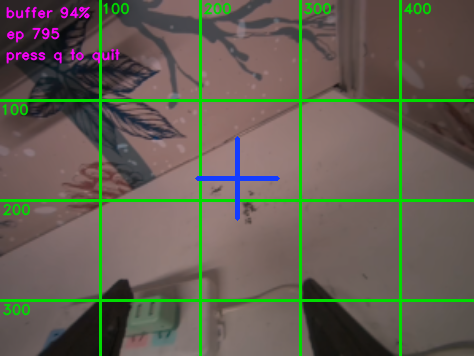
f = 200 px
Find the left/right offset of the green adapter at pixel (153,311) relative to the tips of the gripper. 0.071m to the left
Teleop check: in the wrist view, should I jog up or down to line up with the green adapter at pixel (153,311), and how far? 0.146m down
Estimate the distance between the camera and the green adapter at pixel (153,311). 0.229m
